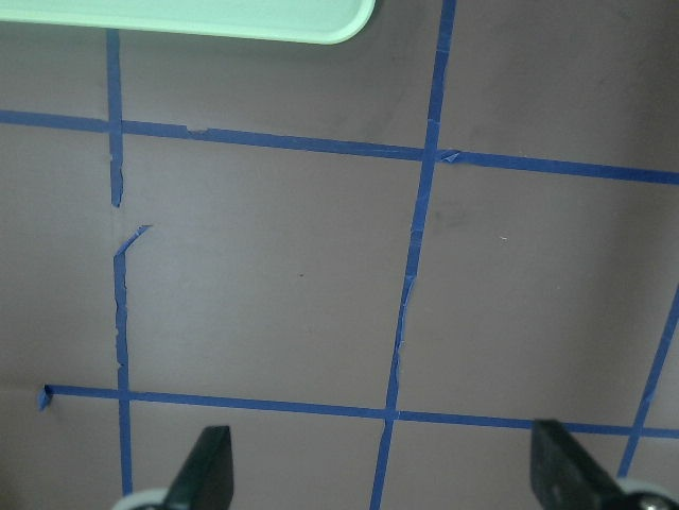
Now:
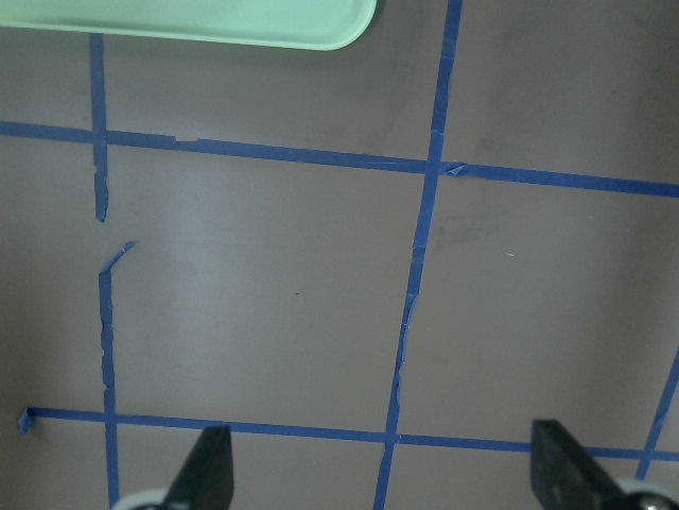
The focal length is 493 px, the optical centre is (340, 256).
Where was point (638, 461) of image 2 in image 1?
[627, 438]
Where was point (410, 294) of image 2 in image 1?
[408, 276]
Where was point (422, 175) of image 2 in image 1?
[419, 163]
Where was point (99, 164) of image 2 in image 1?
[114, 152]
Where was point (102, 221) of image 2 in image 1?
[117, 206]
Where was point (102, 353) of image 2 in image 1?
[116, 332]
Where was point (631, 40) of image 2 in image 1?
[617, 34]
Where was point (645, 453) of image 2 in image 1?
[634, 429]
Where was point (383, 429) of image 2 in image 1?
[383, 406]
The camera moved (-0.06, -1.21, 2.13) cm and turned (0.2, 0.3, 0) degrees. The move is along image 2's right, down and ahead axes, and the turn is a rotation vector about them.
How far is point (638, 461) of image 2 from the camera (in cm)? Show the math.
In image 1: (627, 438)
Lens distortion: small
Without the rotation = (627, 438) rotated by (-0.2, -0.3, 0) degrees = (624, 439)
Parallax in y = 439 - 461 = -22 px
Pixels from centre = 439 - 256 = 183 px
Depth = (focal length * move down - pixels from centre * move ahead) / parallax = (493 * (-1.21) - 183 * 2.13) / (-22) = (-596.53 - 389.79) / (-22) = -986.32 / (-22) = 44.8 cm
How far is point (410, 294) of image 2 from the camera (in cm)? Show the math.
In image 1: (408, 276)
Lens distortion: small
Without the rotation = (408, 276) rotated by (-0.2, -0.3, 0) degrees = (405, 278)
Parallax in y = 278 - 294 = -16 px
Pixels from centre = 278 - 256 = 22 px
Depth = (focal length * move down - pixels from centre * move ahead) / parallax = (493 * (-1.21) - 22 * 2.13) / (-16) = (-596.53 - 46.86) / (-16) = -643.39 / (-16) = 40.2 cm
